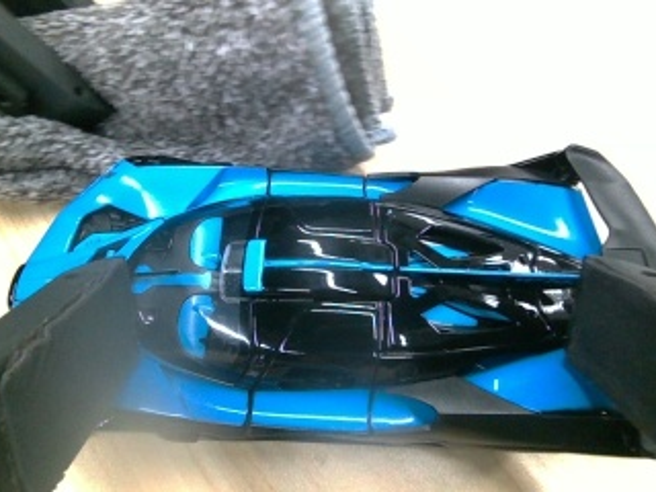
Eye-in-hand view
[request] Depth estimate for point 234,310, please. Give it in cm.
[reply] 9
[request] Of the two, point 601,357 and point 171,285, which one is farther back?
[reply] point 171,285
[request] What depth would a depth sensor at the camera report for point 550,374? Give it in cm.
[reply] 9
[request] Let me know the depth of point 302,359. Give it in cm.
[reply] 9
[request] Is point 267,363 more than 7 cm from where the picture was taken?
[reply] Yes
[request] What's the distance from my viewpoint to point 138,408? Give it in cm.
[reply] 8
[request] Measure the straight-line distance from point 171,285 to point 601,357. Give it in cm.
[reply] 8
